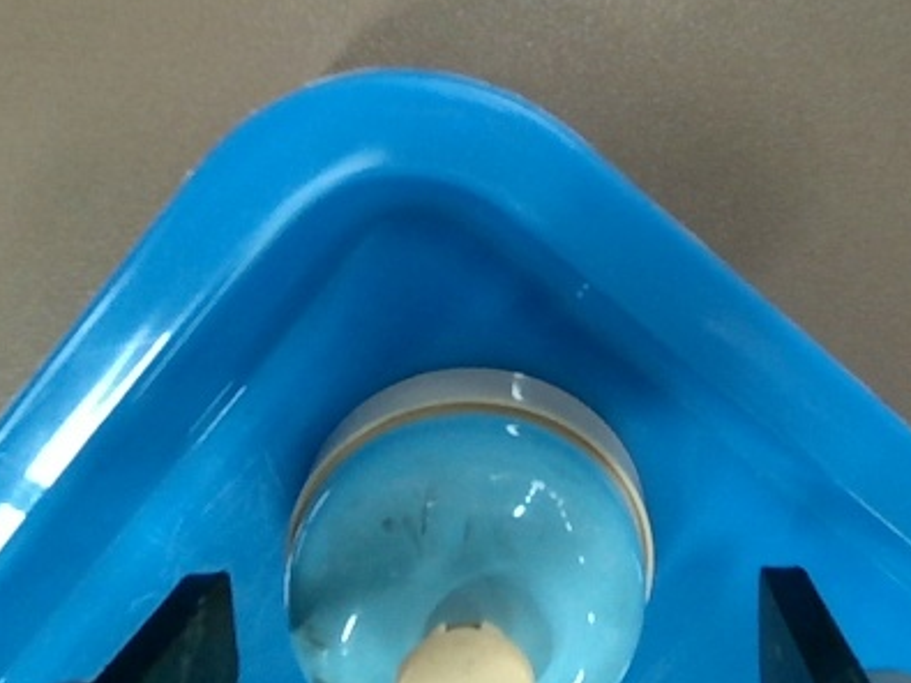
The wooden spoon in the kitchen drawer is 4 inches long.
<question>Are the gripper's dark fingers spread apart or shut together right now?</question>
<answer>Open, spread apart</answer>
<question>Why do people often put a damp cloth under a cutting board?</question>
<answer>The damp cloth keeps the board from slipping around while they chop.</answer>
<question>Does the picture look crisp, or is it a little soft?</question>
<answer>A little soft</answer>
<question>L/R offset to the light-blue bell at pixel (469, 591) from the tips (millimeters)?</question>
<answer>2 mm left</answer>
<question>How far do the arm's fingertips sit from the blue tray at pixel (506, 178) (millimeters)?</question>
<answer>82 mm</answer>
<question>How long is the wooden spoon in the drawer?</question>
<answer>The wooden spoon is 4 inches long.</answer>
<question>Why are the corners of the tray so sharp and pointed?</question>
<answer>They aren't; the visible corner is rounded</answer>
